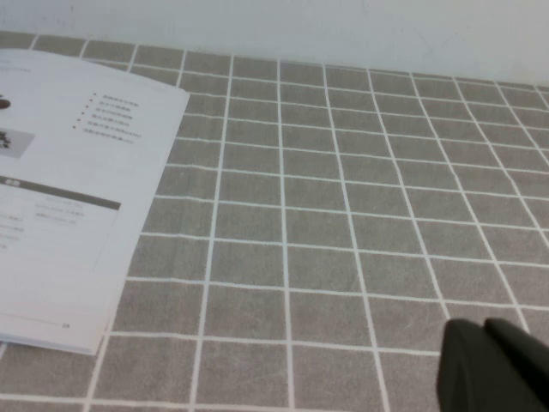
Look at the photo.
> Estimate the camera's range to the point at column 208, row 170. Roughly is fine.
40 centimeters
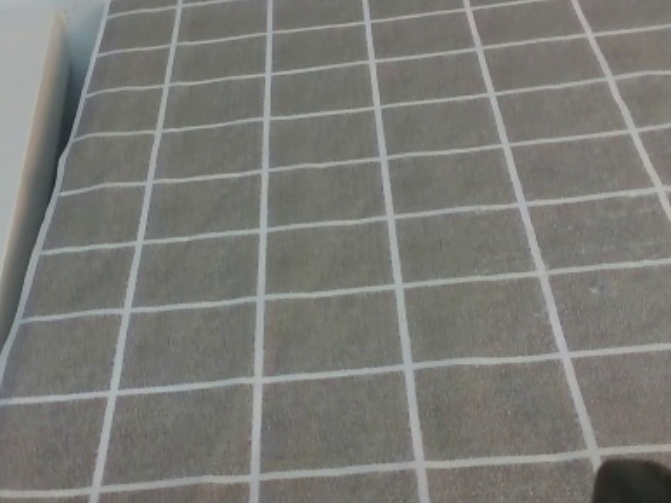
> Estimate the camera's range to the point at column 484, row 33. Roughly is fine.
53 centimeters
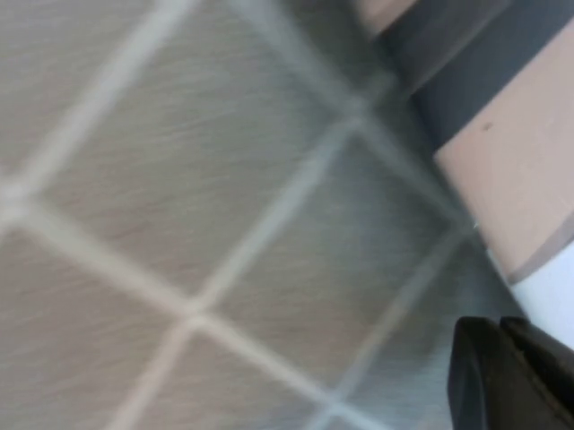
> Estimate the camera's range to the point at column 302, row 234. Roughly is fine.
14 centimeters
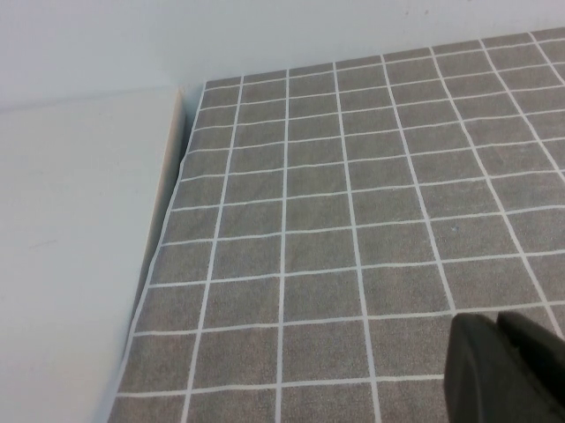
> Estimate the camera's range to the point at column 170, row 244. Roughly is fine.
40 centimeters
